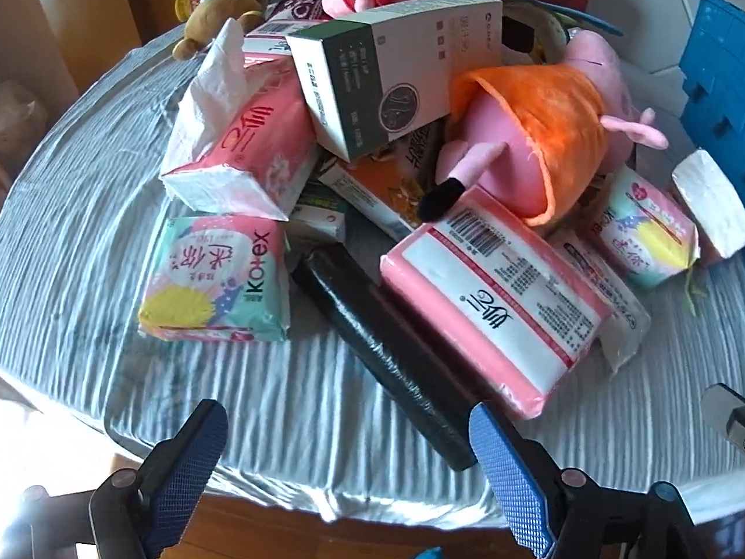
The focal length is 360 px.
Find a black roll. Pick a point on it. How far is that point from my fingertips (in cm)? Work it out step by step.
Where the fingertips would meet: at (349, 399), depth ~ 13.1 cm
Black roll: at (429, 392), depth ~ 17.0 cm
Forward = object depth - fingertip depth = 17.0 - 13.1 = 3.9 cm
Right of the fingertips ~ 3.9 cm
Down from the fingertips ~ 0.8 cm
Total distance = sqrt(forward**2 + right**2 + down**2) = sqrt(3.9**2 + 3.9**2 + 0.8**2) = 5.6 cm
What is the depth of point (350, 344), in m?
0.196
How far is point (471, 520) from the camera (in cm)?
19.5
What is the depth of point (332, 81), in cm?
14.8
